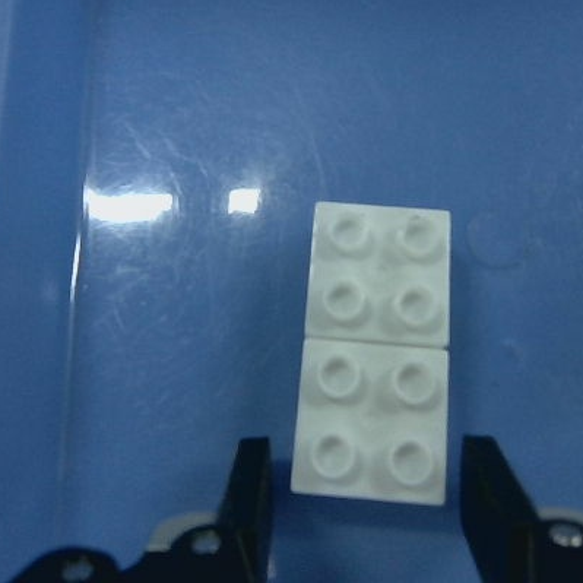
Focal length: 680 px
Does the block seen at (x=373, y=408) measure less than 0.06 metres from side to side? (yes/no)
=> yes
